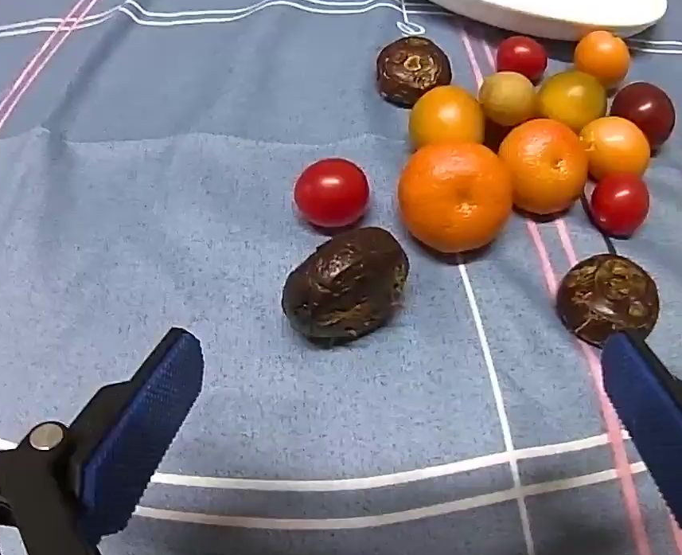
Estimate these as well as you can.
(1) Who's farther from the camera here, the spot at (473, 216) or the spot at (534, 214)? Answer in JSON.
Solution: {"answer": "spot at (534, 214)"}
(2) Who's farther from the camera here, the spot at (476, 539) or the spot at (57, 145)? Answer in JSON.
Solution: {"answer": "spot at (57, 145)"}
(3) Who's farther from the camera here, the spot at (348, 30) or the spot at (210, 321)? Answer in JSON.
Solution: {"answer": "spot at (348, 30)"}
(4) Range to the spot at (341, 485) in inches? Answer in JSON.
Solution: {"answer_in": 5.9}
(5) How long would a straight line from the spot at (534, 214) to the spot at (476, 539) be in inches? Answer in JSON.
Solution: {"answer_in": 5.6}
